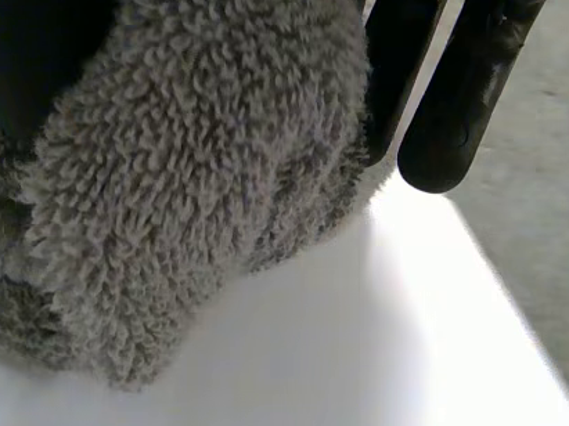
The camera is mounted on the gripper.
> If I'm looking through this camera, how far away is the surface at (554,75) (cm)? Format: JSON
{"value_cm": 48.1}
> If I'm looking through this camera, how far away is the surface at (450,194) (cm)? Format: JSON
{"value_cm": 53.7}
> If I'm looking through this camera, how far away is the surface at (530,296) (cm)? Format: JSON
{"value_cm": 58.3}
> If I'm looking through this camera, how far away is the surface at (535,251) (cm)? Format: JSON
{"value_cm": 55.9}
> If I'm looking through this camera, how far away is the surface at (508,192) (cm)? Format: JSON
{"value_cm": 53.2}
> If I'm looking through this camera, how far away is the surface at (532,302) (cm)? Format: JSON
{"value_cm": 58.6}
